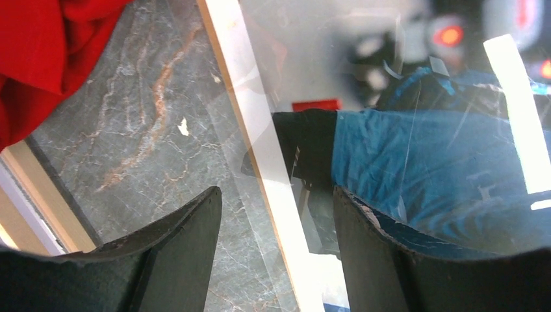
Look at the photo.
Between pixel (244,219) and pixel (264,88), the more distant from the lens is pixel (244,219).
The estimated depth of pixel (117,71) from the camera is 168 mm.
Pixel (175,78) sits 159 mm from the camera.
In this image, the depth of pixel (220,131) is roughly 162 mm.
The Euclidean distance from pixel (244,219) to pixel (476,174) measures 129 mm.
